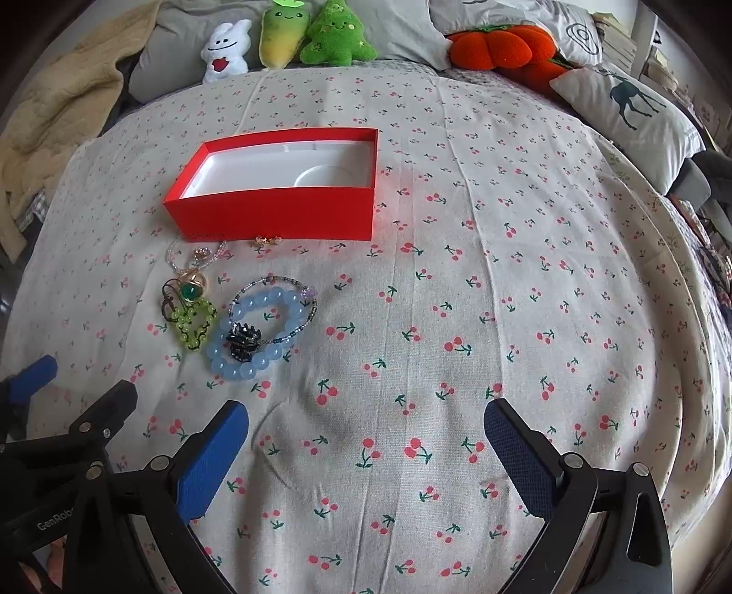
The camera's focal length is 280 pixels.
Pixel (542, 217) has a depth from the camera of 25 centimeters.
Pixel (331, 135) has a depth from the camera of 21 centimeters.
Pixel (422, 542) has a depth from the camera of 12 centimeters.
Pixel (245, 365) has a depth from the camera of 17 centimeters.
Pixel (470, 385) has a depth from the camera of 17 centimeters.
